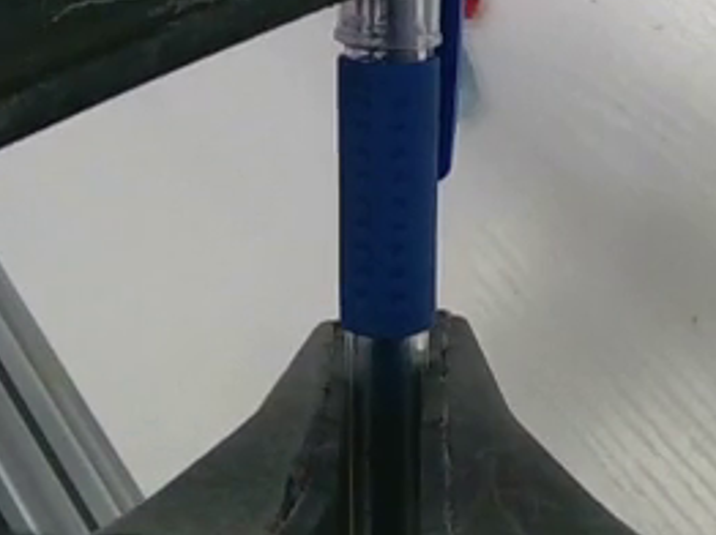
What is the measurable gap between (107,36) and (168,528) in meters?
0.039

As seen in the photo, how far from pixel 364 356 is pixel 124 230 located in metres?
0.252

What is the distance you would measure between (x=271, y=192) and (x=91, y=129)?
0.084 meters

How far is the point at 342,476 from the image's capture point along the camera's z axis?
0.317 feet

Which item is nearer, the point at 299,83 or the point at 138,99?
the point at 299,83

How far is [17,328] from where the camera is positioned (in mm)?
383

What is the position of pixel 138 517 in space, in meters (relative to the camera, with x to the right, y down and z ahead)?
(-0.017, 0.019, 0.086)

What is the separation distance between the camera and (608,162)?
0.856ft

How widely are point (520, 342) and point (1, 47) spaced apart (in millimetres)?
202

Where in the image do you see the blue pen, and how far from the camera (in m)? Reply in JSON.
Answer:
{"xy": [389, 170], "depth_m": 0.112}

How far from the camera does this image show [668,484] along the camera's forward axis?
0.817 feet

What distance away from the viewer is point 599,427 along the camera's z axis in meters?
0.259

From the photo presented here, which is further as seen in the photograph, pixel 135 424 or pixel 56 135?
pixel 56 135

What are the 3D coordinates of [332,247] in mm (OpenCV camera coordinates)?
(-7, -6, 309)

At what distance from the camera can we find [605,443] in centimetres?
25.8

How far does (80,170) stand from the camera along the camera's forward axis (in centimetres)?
37.2

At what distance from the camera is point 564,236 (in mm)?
267

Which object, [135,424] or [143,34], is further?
[135,424]
